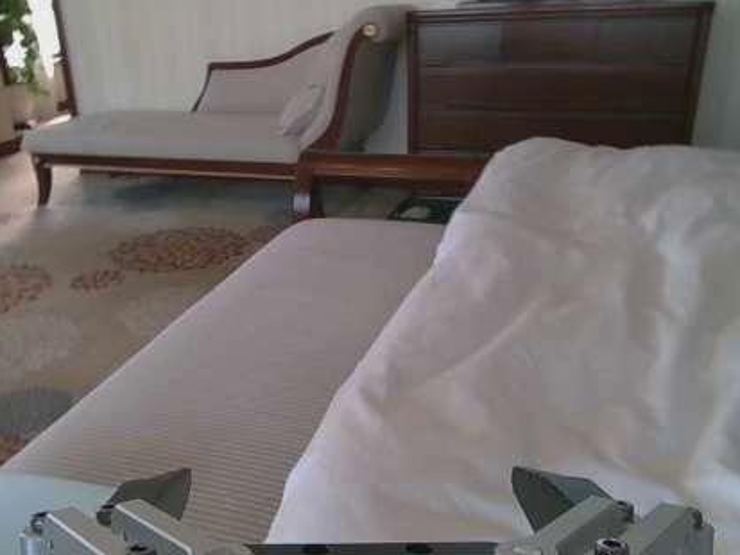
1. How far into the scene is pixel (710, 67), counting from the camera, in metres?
3.25
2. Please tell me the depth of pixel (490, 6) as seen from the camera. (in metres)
2.97
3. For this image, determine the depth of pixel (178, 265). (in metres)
2.68
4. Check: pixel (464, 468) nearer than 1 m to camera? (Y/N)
Y
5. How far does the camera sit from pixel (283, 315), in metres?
1.20
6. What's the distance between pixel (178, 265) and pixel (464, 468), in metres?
2.33
